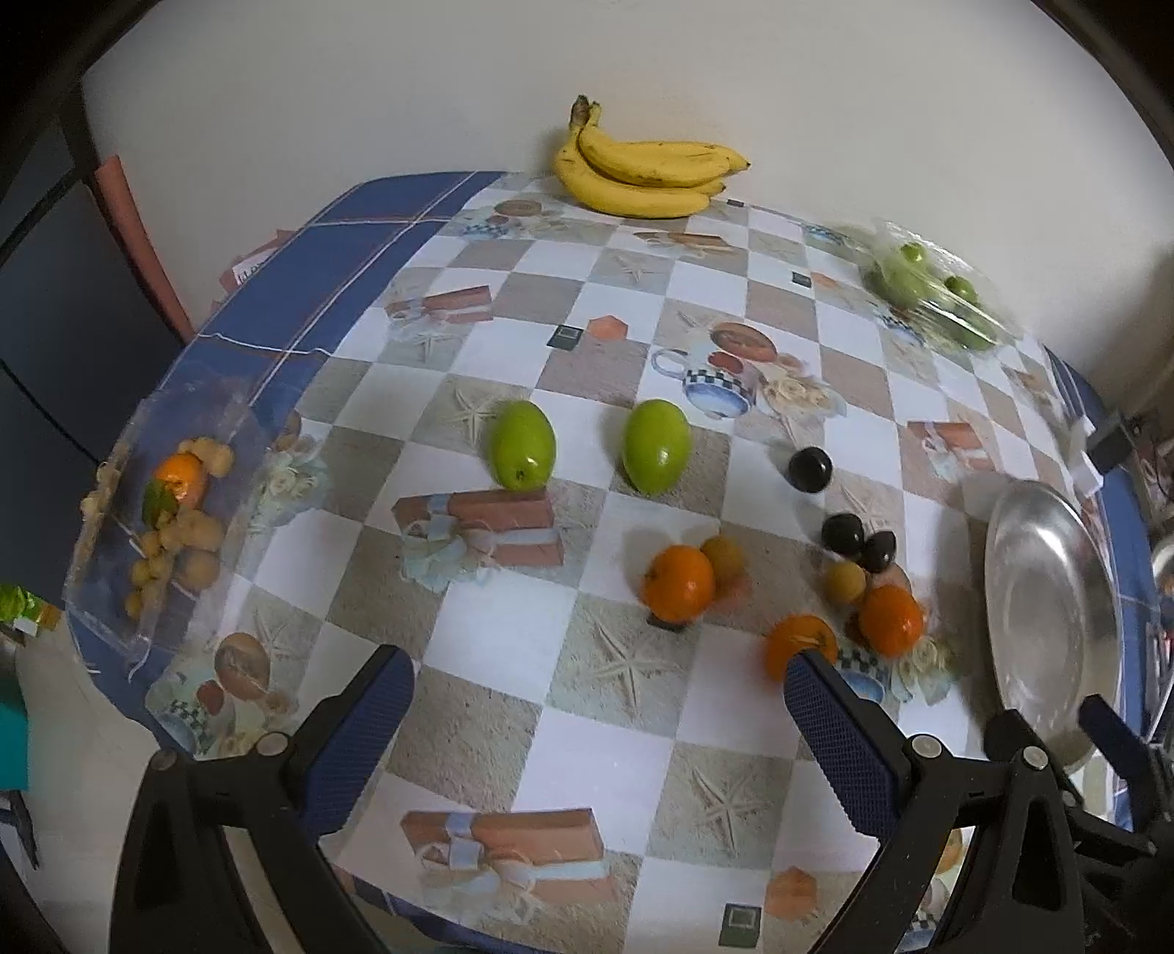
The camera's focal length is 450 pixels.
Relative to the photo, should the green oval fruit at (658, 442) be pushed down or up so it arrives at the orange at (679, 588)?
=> down
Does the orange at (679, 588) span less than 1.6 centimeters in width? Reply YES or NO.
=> NO
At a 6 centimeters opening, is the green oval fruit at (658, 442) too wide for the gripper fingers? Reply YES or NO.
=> NO
